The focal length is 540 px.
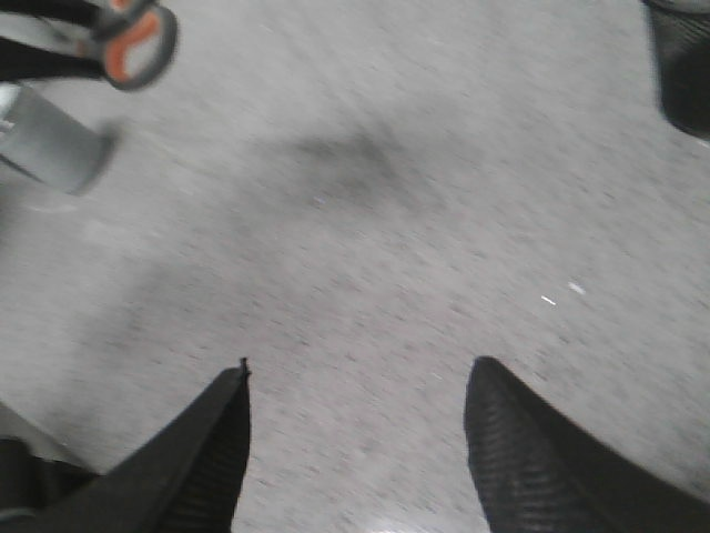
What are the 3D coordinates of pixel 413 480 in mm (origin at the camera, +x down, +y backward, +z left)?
(127, -308, -30)

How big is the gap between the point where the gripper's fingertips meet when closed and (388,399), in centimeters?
23.1

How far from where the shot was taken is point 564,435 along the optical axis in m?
0.081

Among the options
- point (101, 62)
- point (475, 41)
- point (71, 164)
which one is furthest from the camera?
point (71, 164)

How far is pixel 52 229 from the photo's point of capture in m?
0.694

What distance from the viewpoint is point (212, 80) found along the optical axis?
2.174 ft

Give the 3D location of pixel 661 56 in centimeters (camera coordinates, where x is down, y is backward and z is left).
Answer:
(-11.7, -32.2, -17.8)

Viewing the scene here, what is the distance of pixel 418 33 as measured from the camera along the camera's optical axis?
1.654 feet

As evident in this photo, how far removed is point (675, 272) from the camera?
0.291 m

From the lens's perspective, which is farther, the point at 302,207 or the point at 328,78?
the point at 328,78

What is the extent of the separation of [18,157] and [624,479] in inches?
28.79

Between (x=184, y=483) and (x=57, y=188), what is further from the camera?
(x=57, y=188)

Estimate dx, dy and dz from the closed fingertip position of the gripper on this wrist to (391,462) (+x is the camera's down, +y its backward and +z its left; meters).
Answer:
(0.090, -0.203, -0.018)

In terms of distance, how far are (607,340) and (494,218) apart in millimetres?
110

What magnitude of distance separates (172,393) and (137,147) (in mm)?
364

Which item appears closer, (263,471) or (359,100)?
(263,471)

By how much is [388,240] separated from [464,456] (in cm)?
16.3

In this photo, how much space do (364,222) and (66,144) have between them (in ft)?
1.477

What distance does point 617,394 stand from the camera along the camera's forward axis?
277 millimetres

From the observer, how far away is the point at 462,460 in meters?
0.300

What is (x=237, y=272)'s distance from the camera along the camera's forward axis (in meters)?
0.473

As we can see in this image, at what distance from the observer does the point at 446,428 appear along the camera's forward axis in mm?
313

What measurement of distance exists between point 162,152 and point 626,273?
1.721 feet

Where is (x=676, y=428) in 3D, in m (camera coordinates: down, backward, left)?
(0.081, -0.258, -0.149)

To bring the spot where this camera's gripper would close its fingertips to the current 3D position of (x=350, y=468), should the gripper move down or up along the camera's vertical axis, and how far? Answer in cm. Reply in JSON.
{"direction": "down", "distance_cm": 9.8}

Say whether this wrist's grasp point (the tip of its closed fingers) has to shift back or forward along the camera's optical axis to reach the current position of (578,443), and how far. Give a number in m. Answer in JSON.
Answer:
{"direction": "back", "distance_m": 0.038}

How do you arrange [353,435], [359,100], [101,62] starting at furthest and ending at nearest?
[359,100]
[353,435]
[101,62]
